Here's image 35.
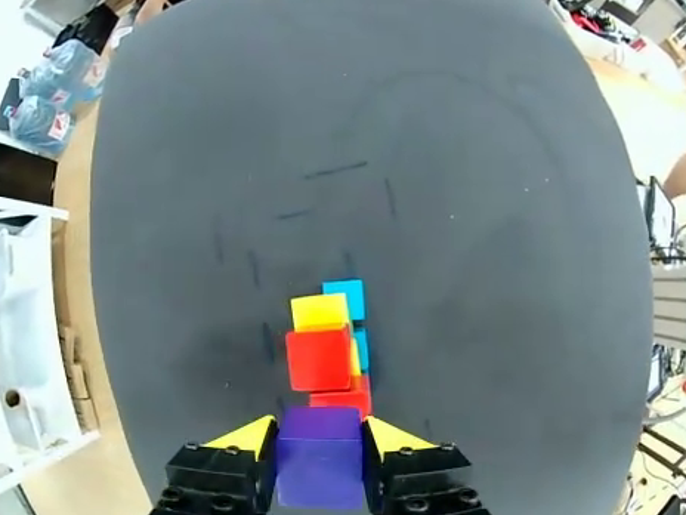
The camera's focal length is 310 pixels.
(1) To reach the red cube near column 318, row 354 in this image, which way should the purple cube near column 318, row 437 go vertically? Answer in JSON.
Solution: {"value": "up"}
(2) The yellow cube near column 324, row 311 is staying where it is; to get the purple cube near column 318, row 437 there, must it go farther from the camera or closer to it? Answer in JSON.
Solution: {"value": "farther"}
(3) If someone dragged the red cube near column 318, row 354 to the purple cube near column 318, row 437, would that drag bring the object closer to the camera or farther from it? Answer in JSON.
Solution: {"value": "closer"}
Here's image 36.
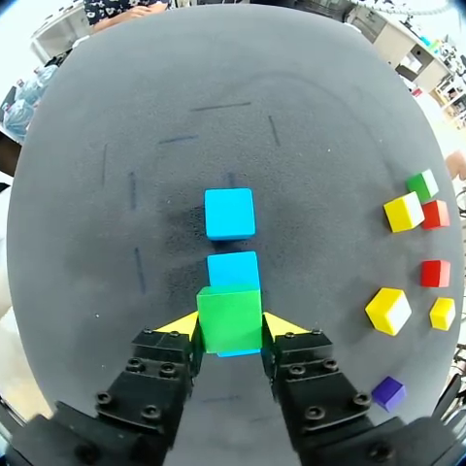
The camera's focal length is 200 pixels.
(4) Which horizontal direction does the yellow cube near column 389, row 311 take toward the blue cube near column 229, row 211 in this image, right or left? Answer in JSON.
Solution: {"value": "left"}
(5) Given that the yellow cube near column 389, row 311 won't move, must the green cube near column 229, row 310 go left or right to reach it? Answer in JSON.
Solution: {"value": "right"}
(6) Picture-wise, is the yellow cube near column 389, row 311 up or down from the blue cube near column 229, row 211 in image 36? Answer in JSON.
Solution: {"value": "down"}
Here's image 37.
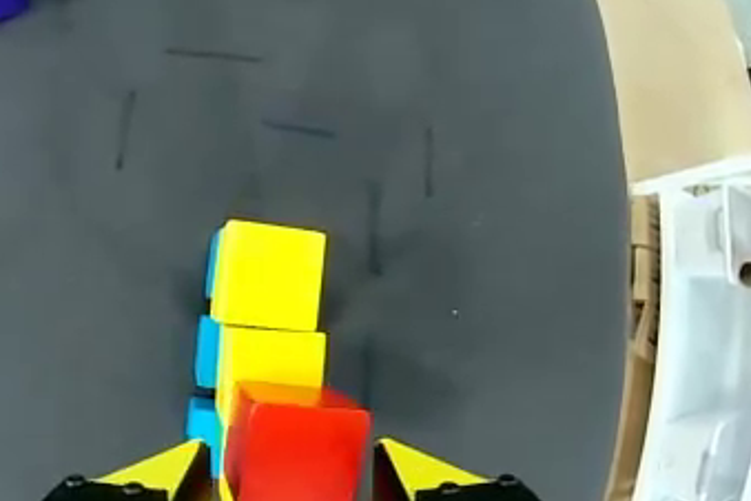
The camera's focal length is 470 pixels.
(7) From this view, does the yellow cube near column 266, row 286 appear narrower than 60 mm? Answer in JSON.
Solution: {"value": true}
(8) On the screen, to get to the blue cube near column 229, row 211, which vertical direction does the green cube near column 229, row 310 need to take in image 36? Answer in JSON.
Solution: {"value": "up"}
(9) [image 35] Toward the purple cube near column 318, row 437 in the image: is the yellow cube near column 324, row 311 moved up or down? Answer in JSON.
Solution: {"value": "down"}
